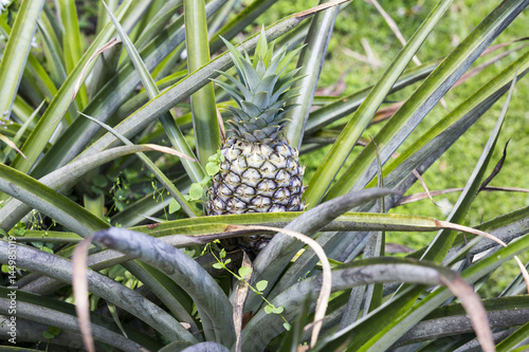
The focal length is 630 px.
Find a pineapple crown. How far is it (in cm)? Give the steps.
Pixel: (260, 91)
Edge pixels: (255, 142), (263, 28)
Apparent size = sqrt((263 - 255)**2 + (142 - 28)**2) = 114 px
True size ~ 13.3 cm
Depth = focal length * true size / apparent size = 630 * 13.3 / 114 = 73.5 cm
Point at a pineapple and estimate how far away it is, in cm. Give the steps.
Pixel: (257, 142)
Edge pixels: (251, 252), (263, 32)
Apparent size = sqrt((263 - 251)**2 + (252 - 32)**2) = 220 px
True size ~ 26.3 cm
Depth = focal length * true size / apparent size = 630 * 26.3 / 220 = 75.3 cm
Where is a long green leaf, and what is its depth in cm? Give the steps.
Pixel: (180, 276)
Edge pixels: (111, 228), (234, 334)
Apparent size = sqrt((234 - 111)**2 + (334 - 228)**2) = 162 px
True size ~ 15.8 cm
Depth = focal length * true size / apparent size = 630 * 15.8 / 162 = 61.4 cm
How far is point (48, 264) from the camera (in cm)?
67.4
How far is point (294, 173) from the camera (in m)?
0.764
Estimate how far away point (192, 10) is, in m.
0.836
